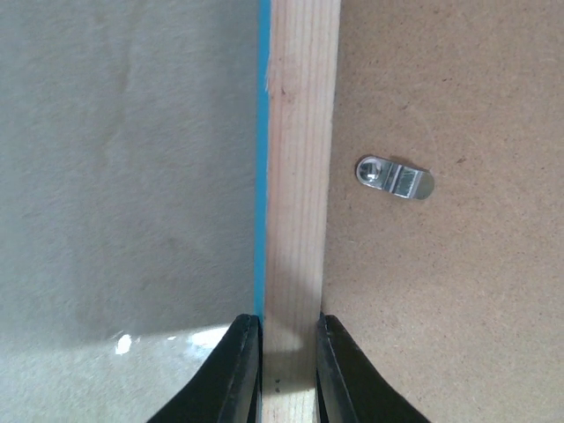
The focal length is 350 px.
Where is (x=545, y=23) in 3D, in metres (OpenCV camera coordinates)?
(0.070, -0.051, 0.091)

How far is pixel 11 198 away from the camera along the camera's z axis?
0.277 ft

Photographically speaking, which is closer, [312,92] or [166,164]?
[312,92]

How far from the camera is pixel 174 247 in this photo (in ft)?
0.311

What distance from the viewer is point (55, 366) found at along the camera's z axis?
9.6 centimetres

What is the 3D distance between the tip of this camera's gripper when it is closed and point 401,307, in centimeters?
3.5

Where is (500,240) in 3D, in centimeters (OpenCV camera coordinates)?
(6.4, 0.8, 10.1)

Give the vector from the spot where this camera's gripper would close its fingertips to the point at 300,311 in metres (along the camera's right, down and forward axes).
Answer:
(0.003, -0.011, -0.015)

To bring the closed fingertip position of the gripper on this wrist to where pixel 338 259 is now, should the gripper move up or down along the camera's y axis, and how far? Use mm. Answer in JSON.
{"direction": "up", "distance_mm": 21}

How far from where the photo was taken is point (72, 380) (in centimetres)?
9.8

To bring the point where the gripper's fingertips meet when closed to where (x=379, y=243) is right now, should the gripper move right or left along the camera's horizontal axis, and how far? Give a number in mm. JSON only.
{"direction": "right", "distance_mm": 25}

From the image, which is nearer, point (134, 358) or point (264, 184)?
point (264, 184)

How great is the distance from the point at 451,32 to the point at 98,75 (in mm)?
89

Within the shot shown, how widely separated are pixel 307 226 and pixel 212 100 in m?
0.041

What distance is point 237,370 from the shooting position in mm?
60

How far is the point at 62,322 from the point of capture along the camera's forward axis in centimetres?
9.4

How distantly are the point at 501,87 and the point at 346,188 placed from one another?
0.164ft

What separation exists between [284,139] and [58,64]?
57 mm

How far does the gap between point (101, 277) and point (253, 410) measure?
62 mm

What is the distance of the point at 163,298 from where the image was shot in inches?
3.84

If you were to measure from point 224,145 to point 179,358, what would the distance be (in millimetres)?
64

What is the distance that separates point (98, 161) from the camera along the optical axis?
0.283 ft

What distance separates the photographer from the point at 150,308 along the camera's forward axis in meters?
0.098

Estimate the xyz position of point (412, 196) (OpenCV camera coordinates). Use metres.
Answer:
(0.035, -0.004, 0.092)
